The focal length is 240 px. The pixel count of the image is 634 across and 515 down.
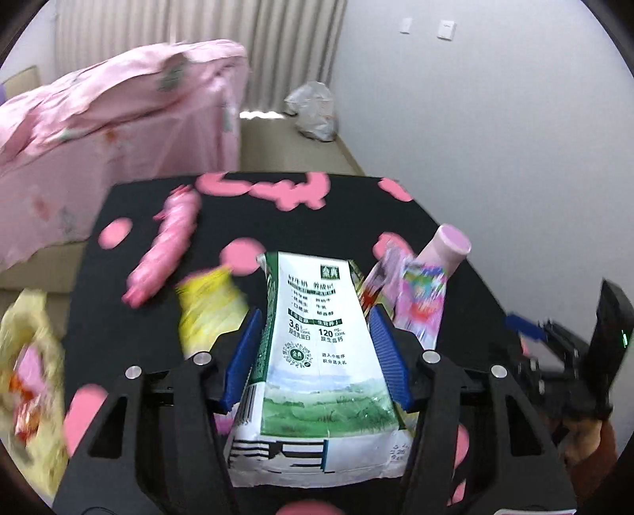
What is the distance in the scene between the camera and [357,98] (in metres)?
1.320

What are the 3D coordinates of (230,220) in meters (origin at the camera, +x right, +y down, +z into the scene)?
(-0.101, -0.039, 0.280)

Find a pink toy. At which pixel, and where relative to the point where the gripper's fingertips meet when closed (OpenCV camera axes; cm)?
[163, 254], offset (-14.1, -3.4, 6.6)

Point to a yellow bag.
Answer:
[28, 365]

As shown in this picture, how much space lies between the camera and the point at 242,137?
152.3 centimetres

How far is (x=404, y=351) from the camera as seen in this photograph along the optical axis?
79 mm

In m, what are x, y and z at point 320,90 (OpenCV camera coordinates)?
(0.048, -1.177, 1.483)

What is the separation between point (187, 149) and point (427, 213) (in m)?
0.460

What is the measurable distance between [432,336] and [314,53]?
2233 mm

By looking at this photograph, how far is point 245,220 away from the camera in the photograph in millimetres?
287

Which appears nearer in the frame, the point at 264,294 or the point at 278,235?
the point at 264,294

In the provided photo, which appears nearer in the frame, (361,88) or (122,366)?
(122,366)

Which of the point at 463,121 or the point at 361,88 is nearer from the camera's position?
the point at 463,121

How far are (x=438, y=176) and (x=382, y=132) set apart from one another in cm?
47.6

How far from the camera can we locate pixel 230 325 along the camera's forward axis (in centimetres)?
17.4

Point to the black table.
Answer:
(317, 206)

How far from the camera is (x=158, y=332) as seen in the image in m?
0.167

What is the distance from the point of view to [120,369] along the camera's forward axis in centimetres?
13.3

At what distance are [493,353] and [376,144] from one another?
3.935 ft

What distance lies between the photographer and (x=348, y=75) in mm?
1390
